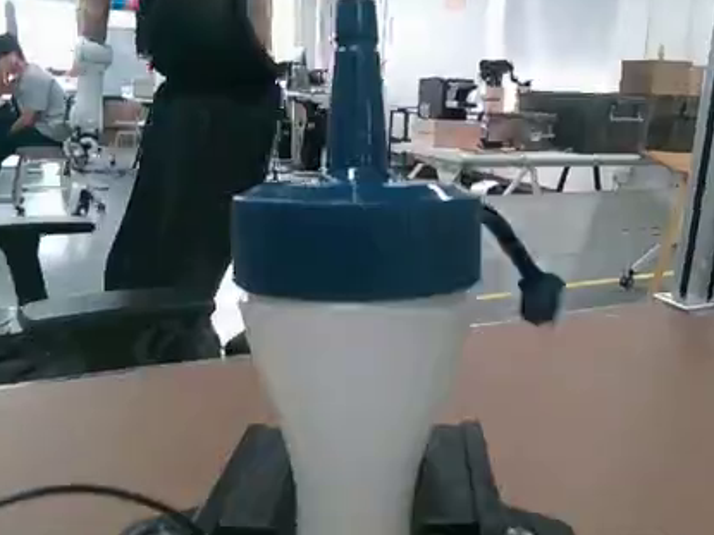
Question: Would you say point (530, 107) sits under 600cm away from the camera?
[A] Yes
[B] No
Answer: A

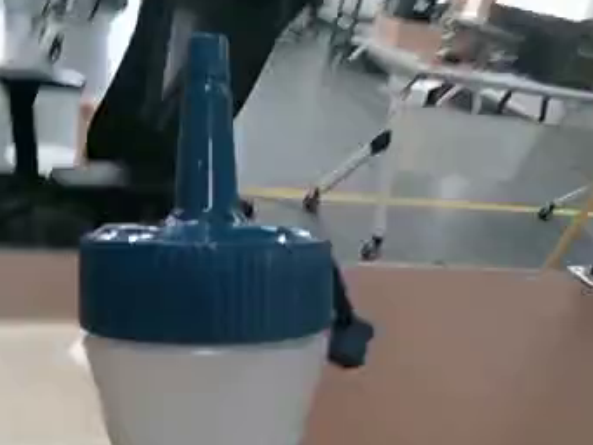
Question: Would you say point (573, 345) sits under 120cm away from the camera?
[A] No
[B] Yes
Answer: B

